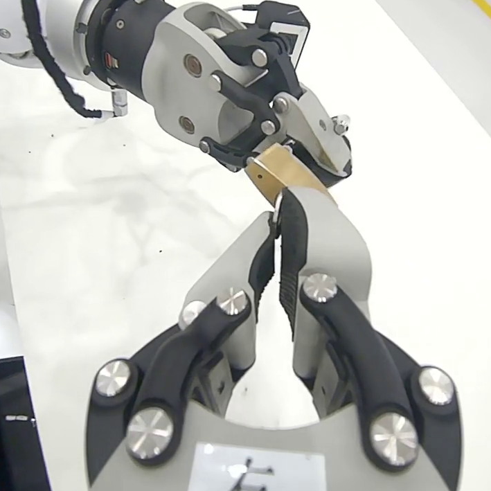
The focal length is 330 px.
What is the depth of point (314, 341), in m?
0.085
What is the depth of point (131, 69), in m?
0.182
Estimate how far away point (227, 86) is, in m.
0.157
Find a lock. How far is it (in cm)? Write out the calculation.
Position in the image: (277, 173)
Edges: (269, 202), (307, 167)
Size in the image = √((307 − 269)² + (202 − 167)²) = 52 px
Actual size ≈ 2.5 cm
Depth = focal length × actual size ÷ size in the image = 330 × 2.5 ÷ 52 = 15.9 cm
